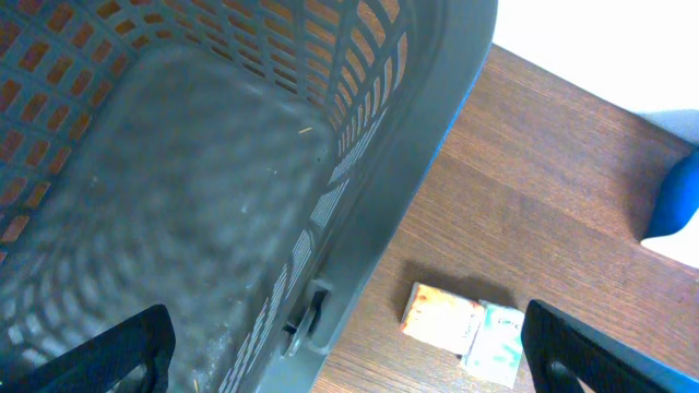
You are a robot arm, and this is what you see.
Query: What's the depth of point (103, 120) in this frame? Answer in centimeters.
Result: 36.4 cm
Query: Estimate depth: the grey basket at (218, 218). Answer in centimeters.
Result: 36.6 cm
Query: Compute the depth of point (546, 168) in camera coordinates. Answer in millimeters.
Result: 417 mm
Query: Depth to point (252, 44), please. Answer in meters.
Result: 0.311 m
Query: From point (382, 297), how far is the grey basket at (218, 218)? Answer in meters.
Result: 0.195 m
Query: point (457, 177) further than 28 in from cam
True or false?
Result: false
